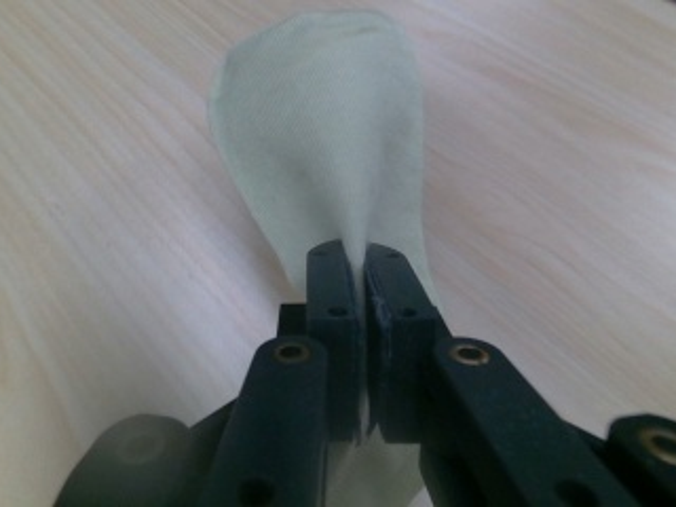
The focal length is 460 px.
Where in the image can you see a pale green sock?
(330, 138)

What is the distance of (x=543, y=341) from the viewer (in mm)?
159

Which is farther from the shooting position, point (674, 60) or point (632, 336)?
point (674, 60)

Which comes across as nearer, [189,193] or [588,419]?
[588,419]

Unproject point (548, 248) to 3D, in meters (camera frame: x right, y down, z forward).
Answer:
(0.078, -0.002, 0.175)

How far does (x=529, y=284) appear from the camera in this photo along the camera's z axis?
168 mm

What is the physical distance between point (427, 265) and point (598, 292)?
0.061 metres

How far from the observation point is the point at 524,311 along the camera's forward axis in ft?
0.536

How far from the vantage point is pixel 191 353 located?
0.149 metres

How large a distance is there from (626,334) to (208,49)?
0.204 metres

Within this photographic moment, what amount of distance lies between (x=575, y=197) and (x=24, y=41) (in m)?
0.253

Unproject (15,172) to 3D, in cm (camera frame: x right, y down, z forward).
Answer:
(-13.0, -3.3, 17.6)

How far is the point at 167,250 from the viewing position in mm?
165

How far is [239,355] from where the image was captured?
15.0cm

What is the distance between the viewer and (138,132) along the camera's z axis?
0.187 m

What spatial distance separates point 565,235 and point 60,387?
18.5 centimetres

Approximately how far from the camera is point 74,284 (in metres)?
0.157

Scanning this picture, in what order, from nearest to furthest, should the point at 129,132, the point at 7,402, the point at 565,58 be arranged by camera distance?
the point at 7,402
the point at 129,132
the point at 565,58
